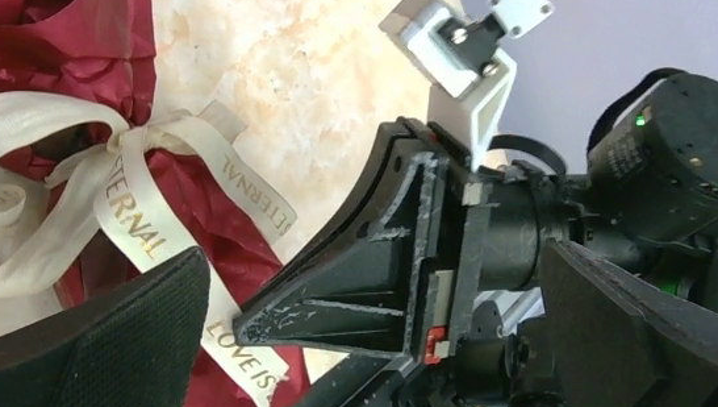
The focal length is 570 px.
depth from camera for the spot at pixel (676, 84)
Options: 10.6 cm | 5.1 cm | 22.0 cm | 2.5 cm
22.0 cm
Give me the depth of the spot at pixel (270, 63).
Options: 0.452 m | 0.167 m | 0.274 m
0.452 m
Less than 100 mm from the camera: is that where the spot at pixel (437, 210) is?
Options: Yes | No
No
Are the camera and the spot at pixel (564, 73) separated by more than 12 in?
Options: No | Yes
Yes
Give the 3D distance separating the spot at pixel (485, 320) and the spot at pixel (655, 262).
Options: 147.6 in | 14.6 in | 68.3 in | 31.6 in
14.6 in
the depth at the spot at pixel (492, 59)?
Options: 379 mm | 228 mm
228 mm
